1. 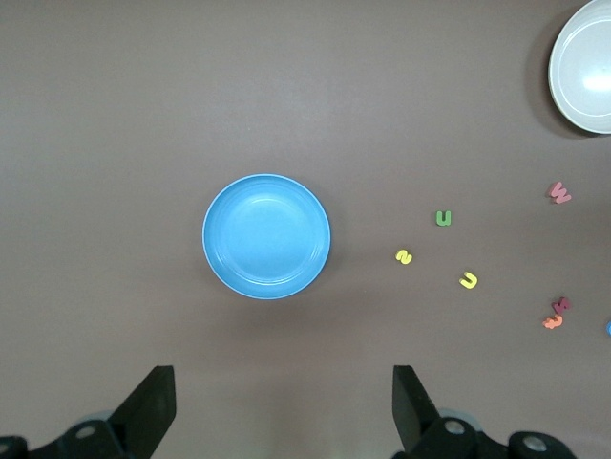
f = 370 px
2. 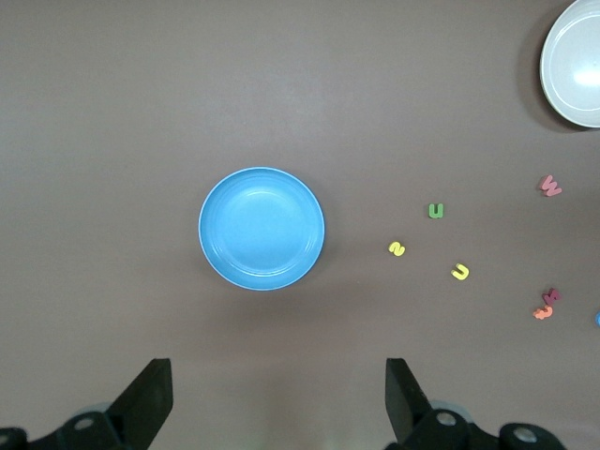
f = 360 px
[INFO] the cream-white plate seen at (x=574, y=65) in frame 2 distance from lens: 0.558 metres
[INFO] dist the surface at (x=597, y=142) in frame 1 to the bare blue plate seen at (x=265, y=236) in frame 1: 0.552 metres
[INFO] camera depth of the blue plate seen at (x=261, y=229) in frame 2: 0.592 metres
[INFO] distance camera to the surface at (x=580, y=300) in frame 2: 0.635 metres
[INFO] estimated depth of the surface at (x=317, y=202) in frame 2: 0.565 metres
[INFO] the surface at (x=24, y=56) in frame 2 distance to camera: 0.544 metres
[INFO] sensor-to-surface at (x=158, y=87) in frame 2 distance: 0.556 metres
